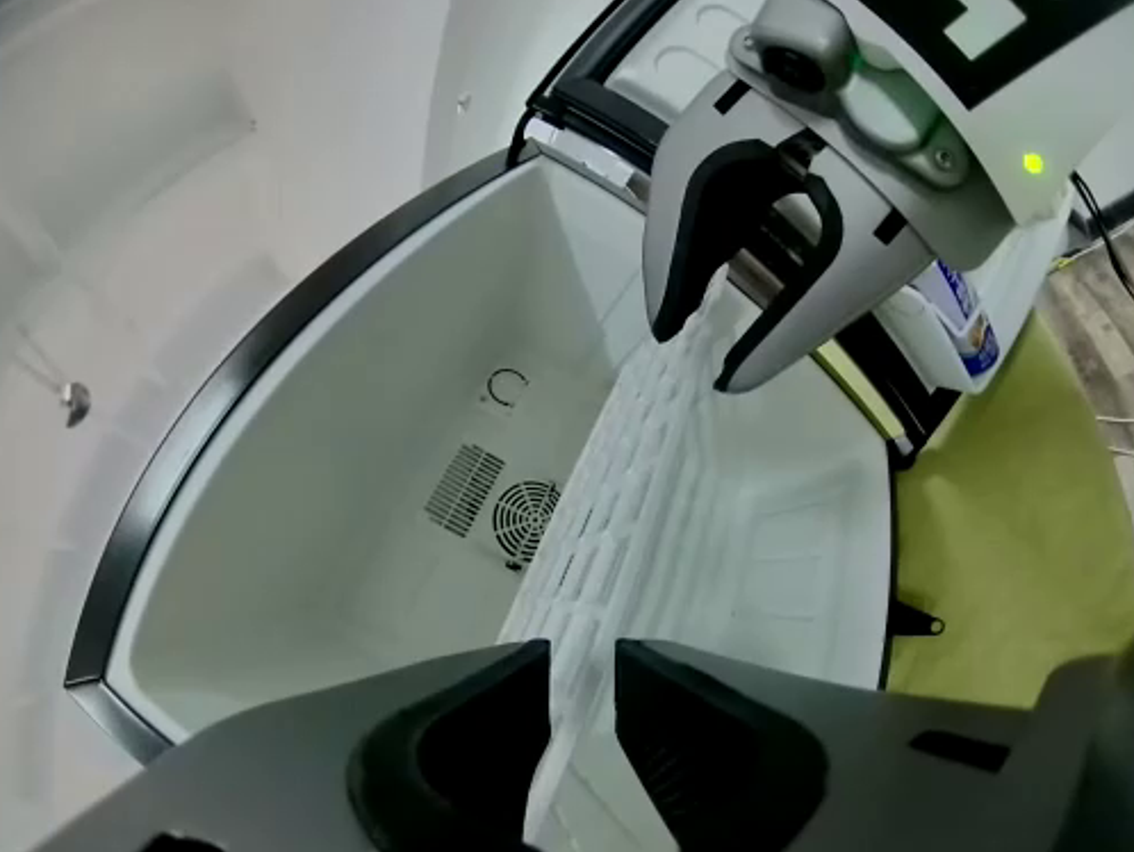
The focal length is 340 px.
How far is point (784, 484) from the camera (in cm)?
37.1
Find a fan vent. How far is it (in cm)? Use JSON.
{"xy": [524, 520], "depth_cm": 33.1}
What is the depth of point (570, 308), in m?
0.31
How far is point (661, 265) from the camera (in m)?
0.13
